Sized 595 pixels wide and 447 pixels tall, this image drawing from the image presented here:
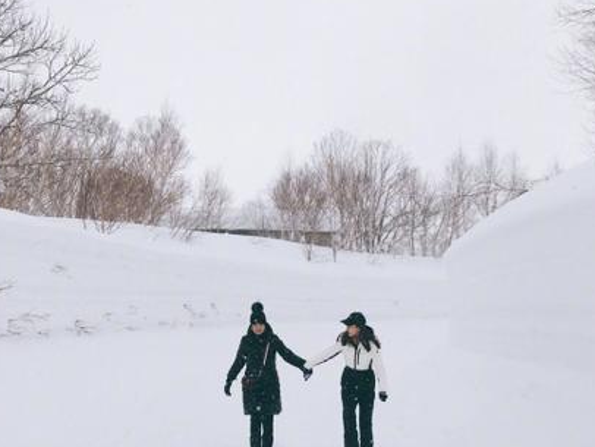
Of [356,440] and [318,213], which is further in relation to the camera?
[318,213]

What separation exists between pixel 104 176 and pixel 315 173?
75.4ft

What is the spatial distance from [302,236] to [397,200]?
10.00m

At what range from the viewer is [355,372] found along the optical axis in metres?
5.56

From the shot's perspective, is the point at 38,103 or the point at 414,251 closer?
the point at 38,103

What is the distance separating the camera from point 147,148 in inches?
1346

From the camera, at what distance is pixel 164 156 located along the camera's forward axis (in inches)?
1320

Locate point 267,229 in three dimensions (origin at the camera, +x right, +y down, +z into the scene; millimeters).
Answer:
(-2699, 524, 47939)

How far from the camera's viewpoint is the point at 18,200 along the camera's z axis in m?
24.8

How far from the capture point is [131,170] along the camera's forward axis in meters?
23.9

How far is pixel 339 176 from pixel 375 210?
12.7ft

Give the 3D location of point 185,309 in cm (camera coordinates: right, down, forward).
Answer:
(-320, 247, 1508)

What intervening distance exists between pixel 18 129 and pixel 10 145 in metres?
2.09

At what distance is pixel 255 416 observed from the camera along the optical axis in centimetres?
565

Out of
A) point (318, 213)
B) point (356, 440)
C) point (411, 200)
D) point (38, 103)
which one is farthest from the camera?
point (411, 200)

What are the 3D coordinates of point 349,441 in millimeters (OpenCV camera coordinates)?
(508, 2136, 5279)

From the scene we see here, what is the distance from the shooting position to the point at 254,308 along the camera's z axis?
612 cm

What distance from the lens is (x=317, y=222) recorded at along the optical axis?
123 ft

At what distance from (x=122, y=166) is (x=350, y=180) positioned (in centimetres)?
2119

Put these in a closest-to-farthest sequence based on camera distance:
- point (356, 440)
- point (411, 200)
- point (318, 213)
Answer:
point (356, 440), point (318, 213), point (411, 200)

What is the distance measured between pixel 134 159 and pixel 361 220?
18418mm

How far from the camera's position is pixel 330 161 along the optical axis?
42.1 m
